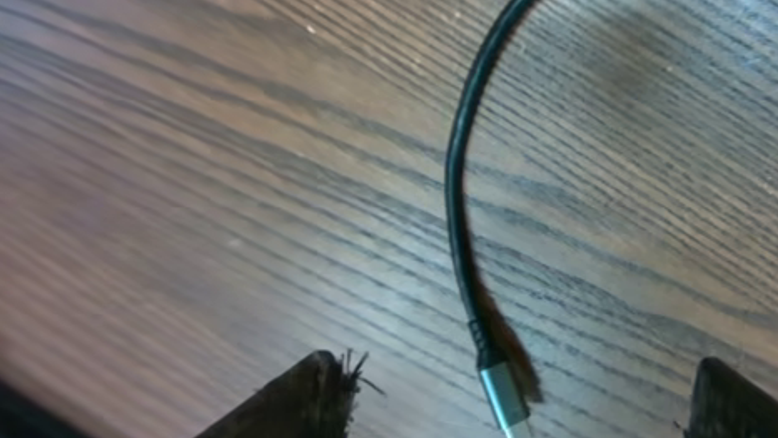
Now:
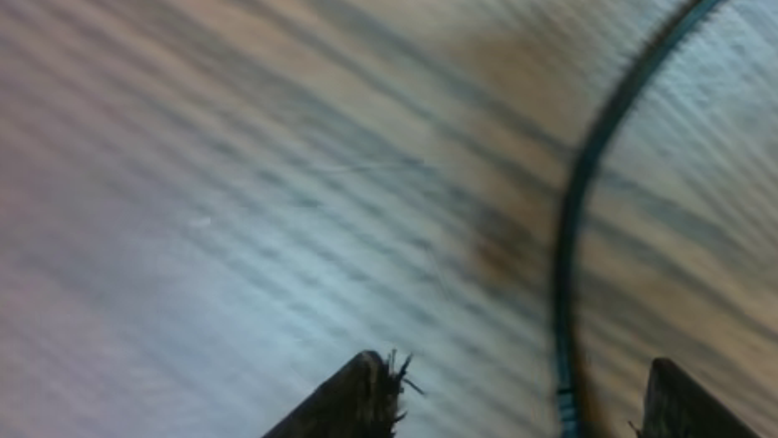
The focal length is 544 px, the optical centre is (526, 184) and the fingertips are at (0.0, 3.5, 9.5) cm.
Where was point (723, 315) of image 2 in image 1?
[580, 252]
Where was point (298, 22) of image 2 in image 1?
[260, 103]
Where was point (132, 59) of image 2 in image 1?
[176, 147]
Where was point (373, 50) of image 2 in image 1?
[308, 112]
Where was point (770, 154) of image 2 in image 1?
[581, 128]
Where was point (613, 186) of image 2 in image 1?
[479, 173]
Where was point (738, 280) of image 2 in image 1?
[583, 224]
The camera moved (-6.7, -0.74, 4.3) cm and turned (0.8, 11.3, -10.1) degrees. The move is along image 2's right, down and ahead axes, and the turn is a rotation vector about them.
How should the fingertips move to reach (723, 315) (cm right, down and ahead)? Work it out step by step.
Match in image 1: (580, 252)
Lens distortion: small
Corrected for the turn = (580, 252) rotated by (-0.8, -11.3, 10.1) degrees = (459, 259)
Parallax in x = 459 - 723 = -264 px
Pixels from centre = 459 - 526 = -67 px
Depth = (focal length · move right - pixels from centre · move ahead) / parallax = (544 · (-6.7) - (-67) · 4.3) / (-264) = (-3644.8 - (-288.1)) / (-264) = -3356.7 / (-264) = 12.7 cm
Right of the camera = (x - centre x) · depth / focal length = (723 - 526) · 12.7 / 544 = 4.6 cm
Down from the camera = (y - centre y) · depth / focal length = (315 - 184) · 12.7 / 544 = 3.1 cm
Offset = (right, down, depth) - fingertips = (4.6, 3.1, 12.7) - (0.0, 3.5, 9.5) = (4.6, -0.4, 3.2) cm
If I closed now, would that point be between the fingertips? no
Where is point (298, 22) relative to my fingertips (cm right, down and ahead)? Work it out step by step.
Match in image 1: (260, 103)
Lens distortion: small
Corrected for the turn = (260, 103) rotated by (-0.8, -11.3, 10.1) degrees = (134, 40)
Parallax in x = 134 - 298 = -164 px
Pixels from centre = 134 - 526 = -392 px
Depth = (focal length · move right - pixels from centre · move ahead) / parallax = (544 · (-6.7) - (-392) · 4.3) / (-164) = (-3644.8 - (-1685.6)) / (-164) = -1959.2 / (-164) = 11.9 cm
Right of the camera = (x - centre x) · depth / focal length = (298 - 526) · 11.9 / 544 = -5.0 cm
Down from the camera = (y - centre y) · depth / focal length = (22 - 184) · 11.9 / 544 = -3.5 cm
Offset = (right, down, depth) - fingertips = (-5.0, -3.5, 11.9) - (0.0, 3.5, 9.5) = (-5.0, -7.0, 2.4) cm
If I closed now, would that point be between the fingertips? no
